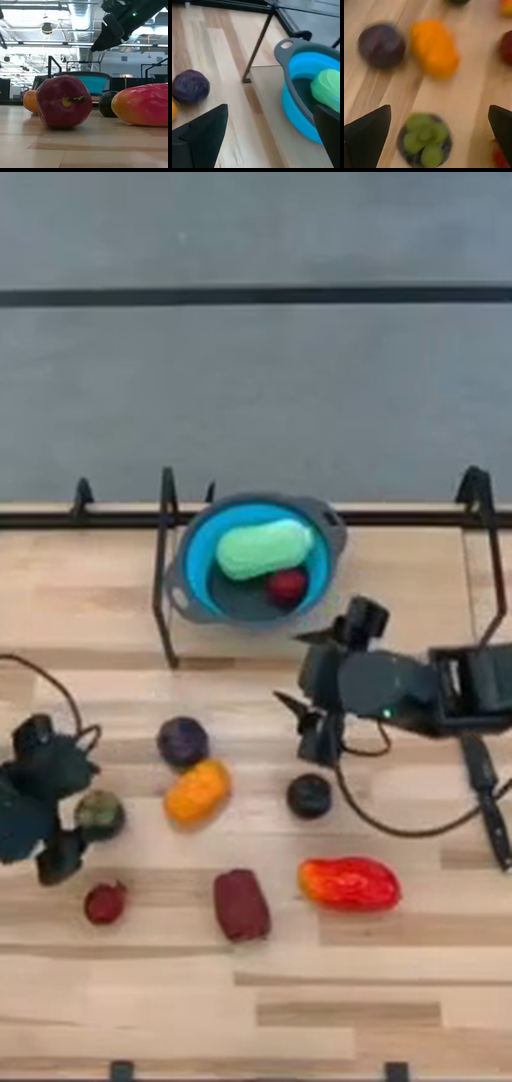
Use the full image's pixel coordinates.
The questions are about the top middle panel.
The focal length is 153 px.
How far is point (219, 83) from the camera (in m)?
0.320
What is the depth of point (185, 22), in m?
0.396
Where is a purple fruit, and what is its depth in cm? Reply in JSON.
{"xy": [190, 86], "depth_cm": 24.3}
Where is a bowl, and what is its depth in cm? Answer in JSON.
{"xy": [294, 100], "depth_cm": 19.5}
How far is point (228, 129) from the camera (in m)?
0.270
